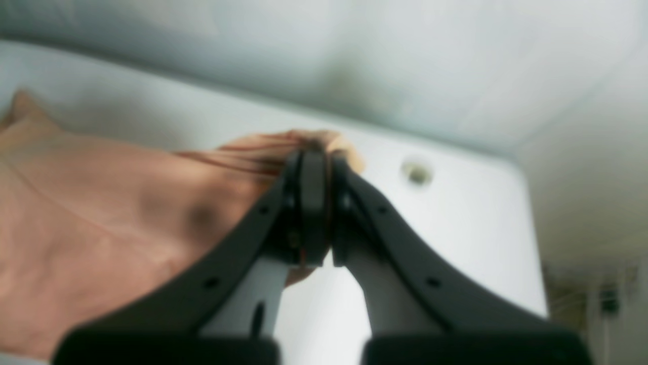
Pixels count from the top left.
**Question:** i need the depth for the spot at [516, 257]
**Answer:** 43.0cm.

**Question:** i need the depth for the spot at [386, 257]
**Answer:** 6.7cm.

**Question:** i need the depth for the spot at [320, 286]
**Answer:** 37.3cm.

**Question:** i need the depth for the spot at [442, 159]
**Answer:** 48.6cm.

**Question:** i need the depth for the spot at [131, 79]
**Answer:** 45.6cm.

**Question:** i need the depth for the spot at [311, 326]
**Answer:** 35.3cm.

